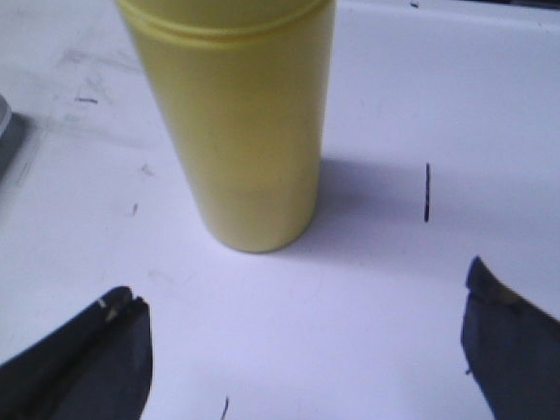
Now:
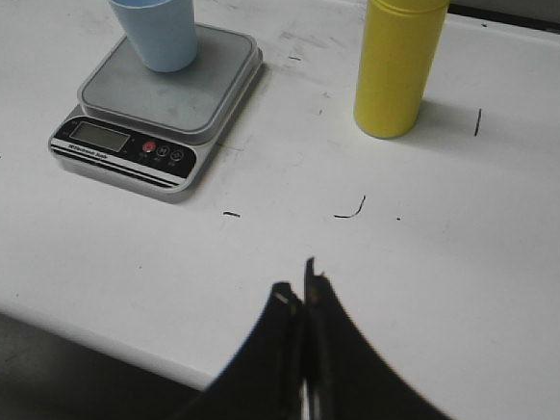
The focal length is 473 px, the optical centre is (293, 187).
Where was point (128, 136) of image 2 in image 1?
out of view
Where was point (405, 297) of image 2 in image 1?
out of view
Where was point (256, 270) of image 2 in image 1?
out of view
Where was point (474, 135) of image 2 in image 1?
[424, 220]
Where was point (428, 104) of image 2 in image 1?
[335, 166]
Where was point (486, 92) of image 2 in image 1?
[433, 129]
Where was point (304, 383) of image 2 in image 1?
on the gripper
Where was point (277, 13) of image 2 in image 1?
[61, 15]
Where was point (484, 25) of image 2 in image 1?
[414, 5]
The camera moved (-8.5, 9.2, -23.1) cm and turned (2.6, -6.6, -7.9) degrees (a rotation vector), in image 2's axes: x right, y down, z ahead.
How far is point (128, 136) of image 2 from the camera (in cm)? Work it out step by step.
Match in image 1: out of view, so can't triangulate
Depth by eye ≈ 44.9 cm
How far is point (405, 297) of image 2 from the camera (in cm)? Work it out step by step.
Match in image 1: out of view, so can't triangulate
Depth by eye ≈ 37.9 cm
